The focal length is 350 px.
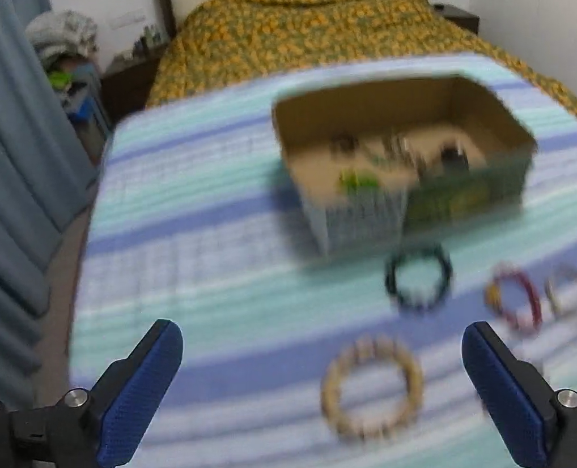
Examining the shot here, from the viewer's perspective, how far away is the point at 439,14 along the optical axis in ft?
6.559

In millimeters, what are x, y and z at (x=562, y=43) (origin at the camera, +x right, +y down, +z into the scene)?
(1709, -1220, 1452)

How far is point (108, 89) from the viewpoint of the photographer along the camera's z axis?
191.8 centimetres

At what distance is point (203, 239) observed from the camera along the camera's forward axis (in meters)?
0.406

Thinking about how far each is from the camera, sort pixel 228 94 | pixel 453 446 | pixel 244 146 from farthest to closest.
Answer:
pixel 228 94 > pixel 244 146 > pixel 453 446

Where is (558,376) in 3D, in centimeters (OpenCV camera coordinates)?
(24.9, 13.8, 23.5)

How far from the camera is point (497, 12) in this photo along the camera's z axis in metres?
1.912

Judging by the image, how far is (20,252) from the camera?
1176 mm

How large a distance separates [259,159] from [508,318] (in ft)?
1.251

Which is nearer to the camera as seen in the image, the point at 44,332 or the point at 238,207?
the point at 238,207

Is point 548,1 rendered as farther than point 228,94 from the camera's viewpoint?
Yes

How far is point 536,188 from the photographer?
391 mm

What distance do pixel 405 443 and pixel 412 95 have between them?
0.441 metres

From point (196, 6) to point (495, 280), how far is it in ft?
7.280

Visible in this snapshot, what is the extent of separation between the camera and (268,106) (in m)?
0.594

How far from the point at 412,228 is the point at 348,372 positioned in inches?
6.69

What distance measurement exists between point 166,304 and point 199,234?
0.099 meters

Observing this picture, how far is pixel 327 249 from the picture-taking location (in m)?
0.355

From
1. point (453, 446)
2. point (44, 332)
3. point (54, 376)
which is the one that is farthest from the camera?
point (44, 332)

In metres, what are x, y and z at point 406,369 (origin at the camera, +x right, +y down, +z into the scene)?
(0.099, 0.117, 0.272)

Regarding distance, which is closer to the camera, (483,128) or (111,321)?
(111,321)

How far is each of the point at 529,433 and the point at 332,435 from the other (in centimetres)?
22.5

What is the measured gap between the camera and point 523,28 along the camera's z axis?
1.736m
